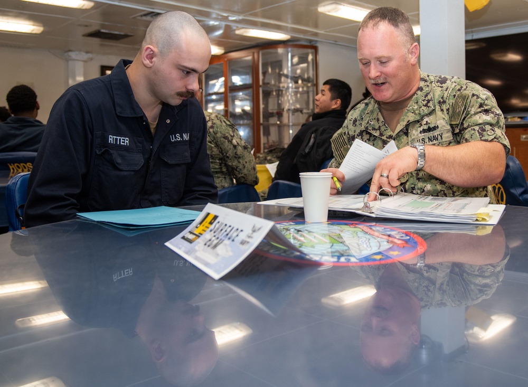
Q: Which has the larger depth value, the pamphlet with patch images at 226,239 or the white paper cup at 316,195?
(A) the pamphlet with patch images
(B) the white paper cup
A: B
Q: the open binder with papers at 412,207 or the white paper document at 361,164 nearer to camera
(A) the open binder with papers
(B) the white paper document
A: A
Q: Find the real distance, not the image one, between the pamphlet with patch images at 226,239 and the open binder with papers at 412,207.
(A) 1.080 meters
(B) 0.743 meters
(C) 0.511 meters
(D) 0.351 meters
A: C
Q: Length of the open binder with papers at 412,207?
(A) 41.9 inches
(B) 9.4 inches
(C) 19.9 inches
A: C
